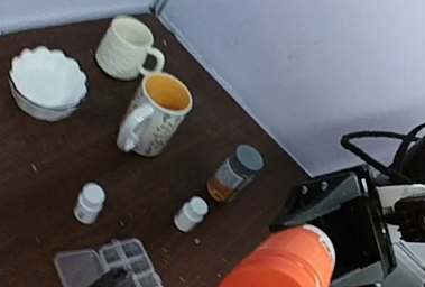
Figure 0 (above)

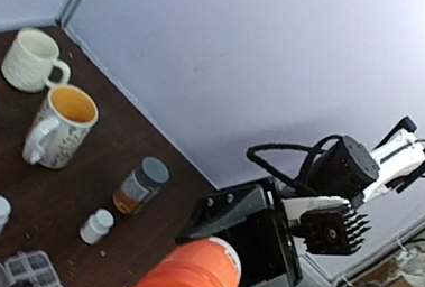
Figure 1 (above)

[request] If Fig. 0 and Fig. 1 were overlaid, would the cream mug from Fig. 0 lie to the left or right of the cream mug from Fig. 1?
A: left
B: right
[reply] B: right
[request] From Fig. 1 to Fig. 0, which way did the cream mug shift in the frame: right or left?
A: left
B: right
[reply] B: right
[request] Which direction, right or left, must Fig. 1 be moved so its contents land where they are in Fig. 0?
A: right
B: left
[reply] A: right
